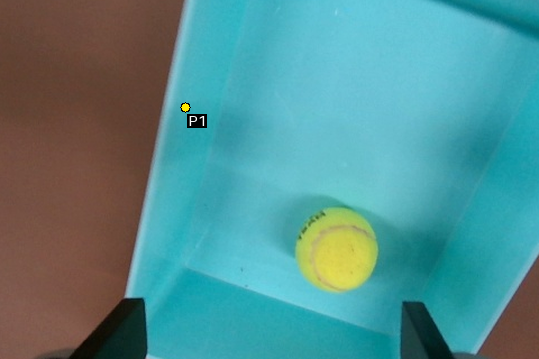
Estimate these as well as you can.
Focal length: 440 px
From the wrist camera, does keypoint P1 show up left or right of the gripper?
Easy: left.
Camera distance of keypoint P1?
Keypoint P1 sits about 280 mm away.
